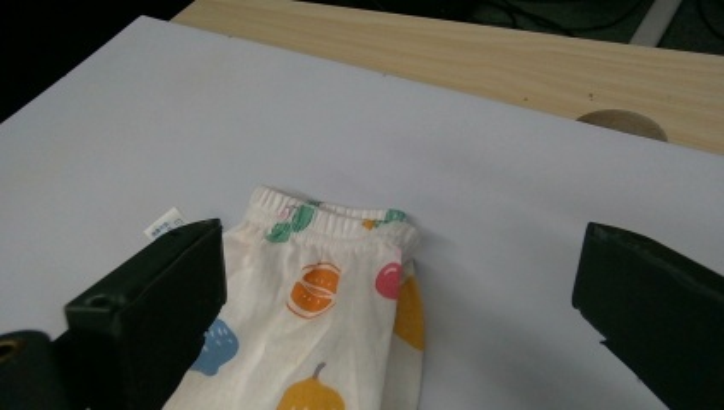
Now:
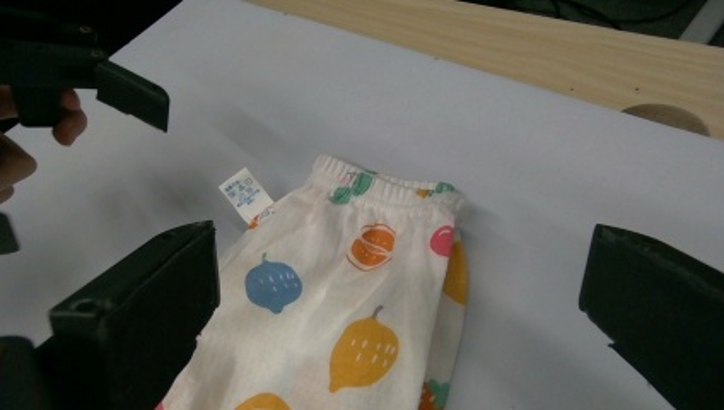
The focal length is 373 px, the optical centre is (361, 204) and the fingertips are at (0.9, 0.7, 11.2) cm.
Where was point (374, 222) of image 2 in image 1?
[317, 261]
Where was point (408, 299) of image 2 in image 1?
[354, 353]
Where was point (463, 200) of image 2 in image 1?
[414, 229]
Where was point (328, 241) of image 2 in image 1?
[266, 287]
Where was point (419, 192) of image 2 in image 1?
[365, 223]
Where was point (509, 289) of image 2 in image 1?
[470, 327]
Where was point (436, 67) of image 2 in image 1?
[385, 84]
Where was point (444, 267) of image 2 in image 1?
[392, 311]
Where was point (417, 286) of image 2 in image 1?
[363, 337]
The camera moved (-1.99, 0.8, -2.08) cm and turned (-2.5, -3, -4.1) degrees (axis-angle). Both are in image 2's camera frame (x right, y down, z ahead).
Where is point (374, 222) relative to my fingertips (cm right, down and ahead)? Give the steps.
Same point in image 1: (317, 261)
Lens distortion: small
Without the rotation = (317, 261) rotated by (2.5, 3, 4.1) degrees = (334, 242)
Parallax in x = 334 − 374 = -40 px
Pixels from centre = 334 − 361 = -27 px
Depth = (focal length × move right − pixels from centre × move ahead) ÷ parallax = (373 × (-1.99) − (-27) × (-2.08)) ÷ (-40) = (-742.27 − 56.16) ÷ (-40) = -798.43 ÷ (-40) = 20.0 cm
Right of the camera = (x − centre x) × depth ÷ focal length = (374 − 361) × 20.0 ÷ 373 = 0.7 cm
Down from the camera = (y − centre y) × depth ÷ focal length = (222 − 204) × 20.0 ÷ 373 = 1.0 cm
From the fingertips = (right, down, depth) − fingertips = (0.7, 1.0, 20.0) − (0.9, 0.7, 11.2) = (-0.2, 0.3, 8.8) cm
Would the fingertips close on that exact spot? no
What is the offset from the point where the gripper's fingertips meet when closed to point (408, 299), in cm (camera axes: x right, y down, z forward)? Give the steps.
Same point in image 1: (354, 353)
Lens distortion: small
Without the rotation = (354, 353) rotated by (2.5, 3, 4.1) degrees = (364, 334)
Parallax in x = 364 − 408 = -44 px
Pixels from centre = 364 − 361 = 3 px
Depth = (focal length × move right − pixels from centre × move ahead) ÷ parallax = (373 × (-1.99) − 3 × (-2.08)) ÷ (-44) = (-742.27 − (-6.24)) ÷ (-44) = -736.03 ÷ (-44) = 16.7 cm
Right of the camera = (x − centre x) × depth ÷ focal length = (408 − 361) × 16.7 ÷ 373 = 2.1 cm
Down from the camera = (y − centre y) × depth ÷ focal length = (299 − 204) × 16.7 ÷ 373 = 4.3 cm
From the fingertips = (right, down, depth) − fingertips = (2.1, 4.3, 16.7) − (0.9, 0.7, 11.2) = (1.2, 3.6, 5.5) cm
Would the fingertips close on that exact spot? no
